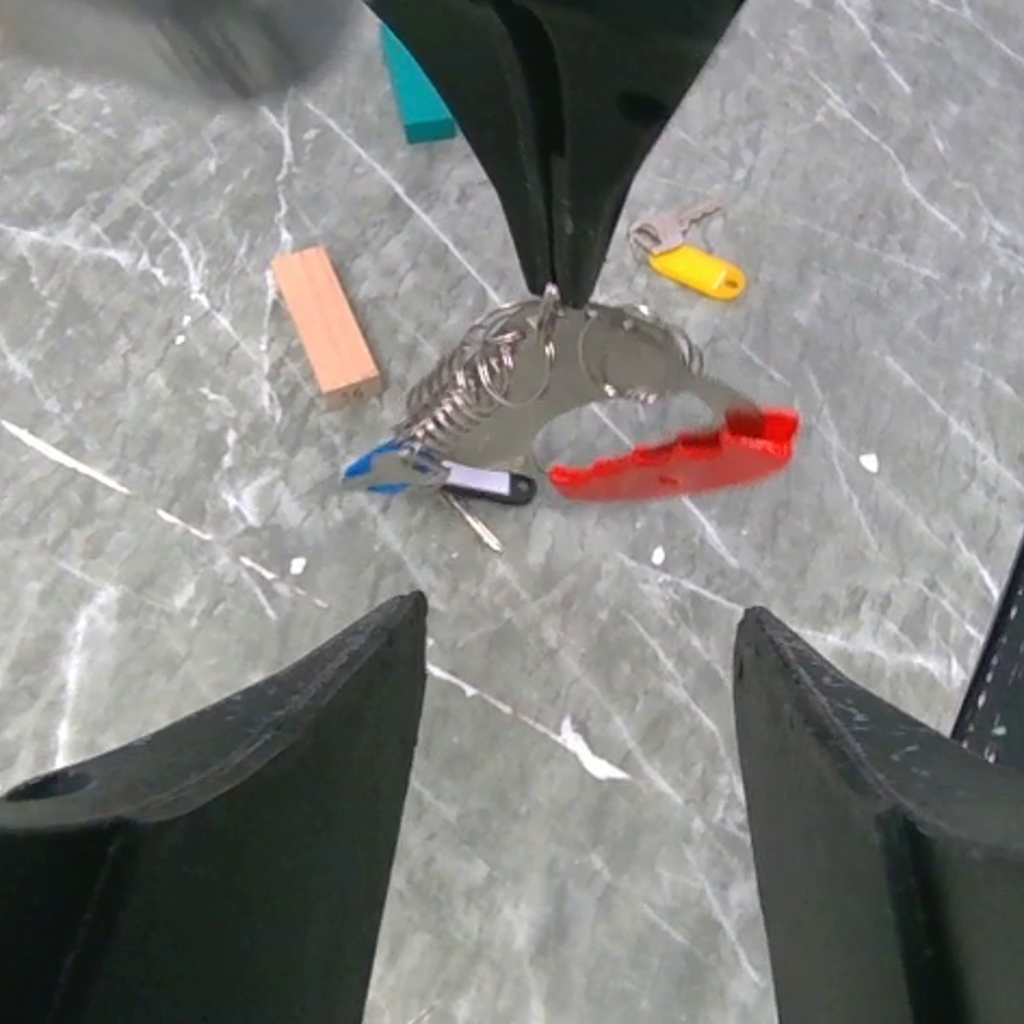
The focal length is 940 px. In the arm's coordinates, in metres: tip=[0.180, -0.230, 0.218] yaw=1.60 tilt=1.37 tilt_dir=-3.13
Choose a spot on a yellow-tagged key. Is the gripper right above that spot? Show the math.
Yellow-tagged key: at (685, 265)
Where the gripper would land: (544, 829)
Offset right in the image ≈ 0.055 m
Offset up in the image ≈ 0.257 m
Image right, in the arm's axes = (cos(yaw), sin(yaw)) = (cos(1.60), sin(1.60)) = (-0.029, 1.000)
Image up, in the arm's axes = (-sin(yaw), cos(yaw)) = (-1.000, -0.029)
Move = offset right * image right + offset up * image up = 0.055 * (-0.029, 1.000) + 0.257 * (-1.000, -0.029) = (-0.259, 0.048) m
New position = tip + move = (0.180, -0.230) + (-0.259, 0.048) = (-0.079, -0.182) m
Distance to move = sqrt((-0.259)^2 + 0.048^2) = 0.263 m
Lined up (within 0.02 m)? 0.263 >= 0.02, so no
